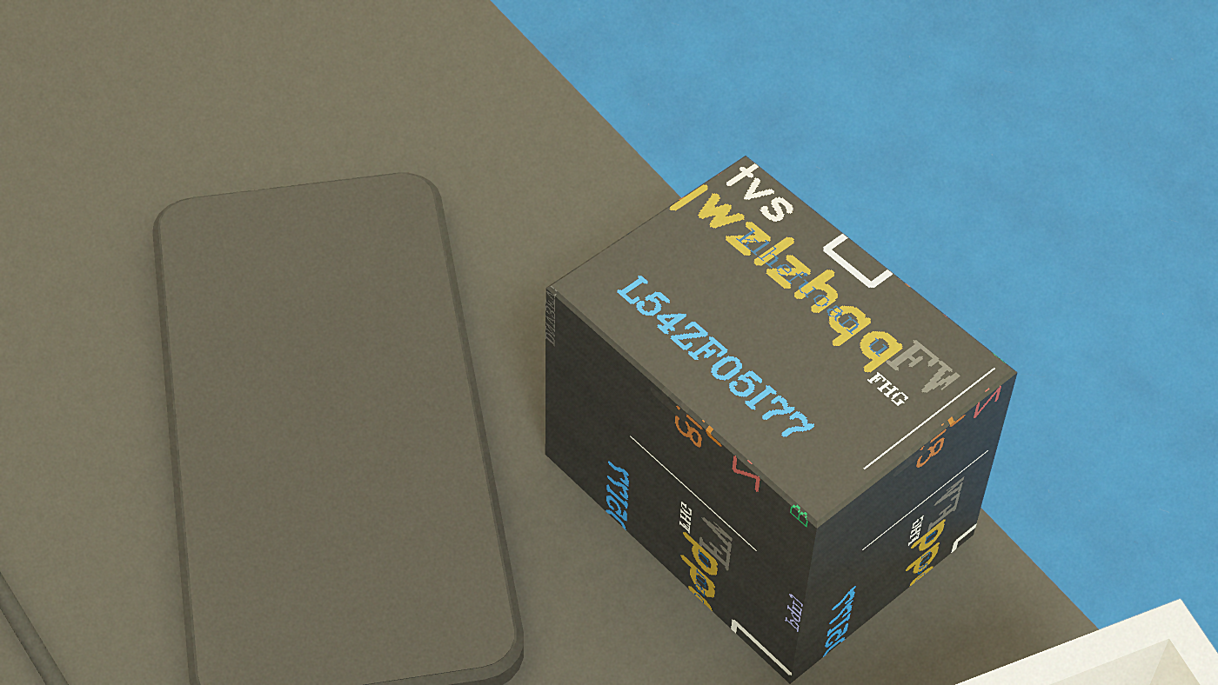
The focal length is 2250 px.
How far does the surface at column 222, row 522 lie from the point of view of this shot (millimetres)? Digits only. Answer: 482
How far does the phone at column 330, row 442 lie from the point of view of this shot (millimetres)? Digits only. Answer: 496
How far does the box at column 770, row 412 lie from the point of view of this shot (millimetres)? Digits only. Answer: 439
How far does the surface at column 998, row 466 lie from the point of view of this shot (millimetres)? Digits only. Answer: 1447
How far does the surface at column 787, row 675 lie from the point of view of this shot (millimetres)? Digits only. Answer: 468
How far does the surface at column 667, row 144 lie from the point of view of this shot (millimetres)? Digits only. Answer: 1617
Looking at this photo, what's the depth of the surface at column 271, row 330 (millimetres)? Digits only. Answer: 515
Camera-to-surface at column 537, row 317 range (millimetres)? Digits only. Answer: 530
